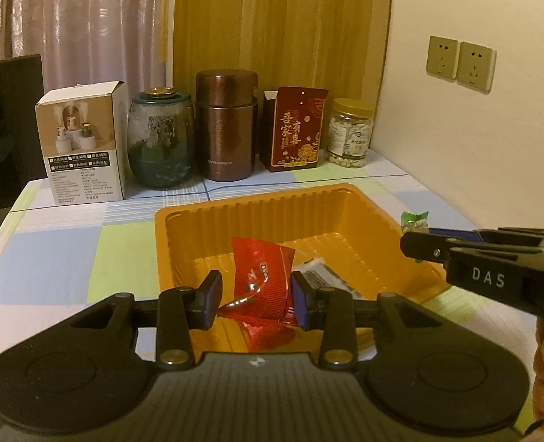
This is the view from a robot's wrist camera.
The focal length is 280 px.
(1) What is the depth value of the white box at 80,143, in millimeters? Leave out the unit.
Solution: 338
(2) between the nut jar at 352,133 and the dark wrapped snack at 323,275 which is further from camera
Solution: nut jar
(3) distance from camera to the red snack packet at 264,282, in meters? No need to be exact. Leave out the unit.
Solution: 0.15
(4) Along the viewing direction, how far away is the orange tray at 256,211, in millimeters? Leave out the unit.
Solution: 344
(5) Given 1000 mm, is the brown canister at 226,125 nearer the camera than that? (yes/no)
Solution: yes
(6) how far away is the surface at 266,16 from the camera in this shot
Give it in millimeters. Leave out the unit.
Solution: 440
